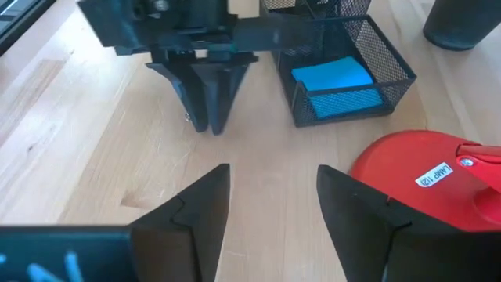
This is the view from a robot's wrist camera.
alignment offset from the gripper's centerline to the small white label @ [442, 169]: Right: 14cm and down: 4cm.
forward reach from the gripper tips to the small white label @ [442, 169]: 9cm.
